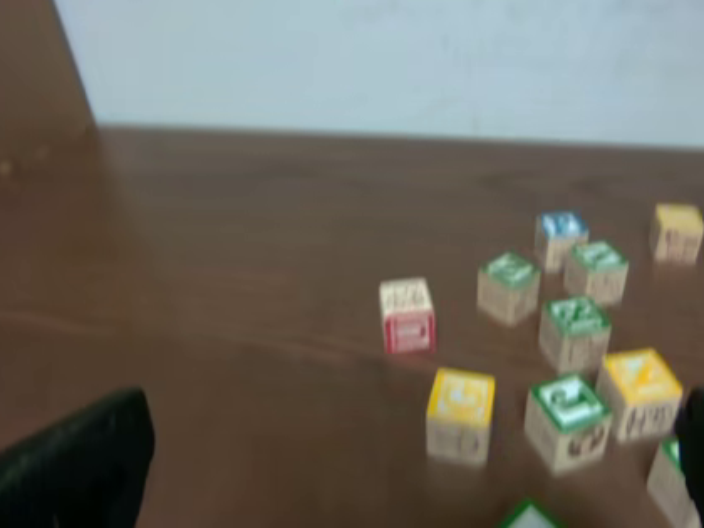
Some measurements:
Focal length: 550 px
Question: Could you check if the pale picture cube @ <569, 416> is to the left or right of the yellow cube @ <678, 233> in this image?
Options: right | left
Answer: left

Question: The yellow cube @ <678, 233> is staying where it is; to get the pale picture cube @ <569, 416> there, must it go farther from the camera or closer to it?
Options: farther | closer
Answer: farther

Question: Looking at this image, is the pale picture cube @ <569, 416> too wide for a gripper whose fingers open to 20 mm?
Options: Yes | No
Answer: Yes

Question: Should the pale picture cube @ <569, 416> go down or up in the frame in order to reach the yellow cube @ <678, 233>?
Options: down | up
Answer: up

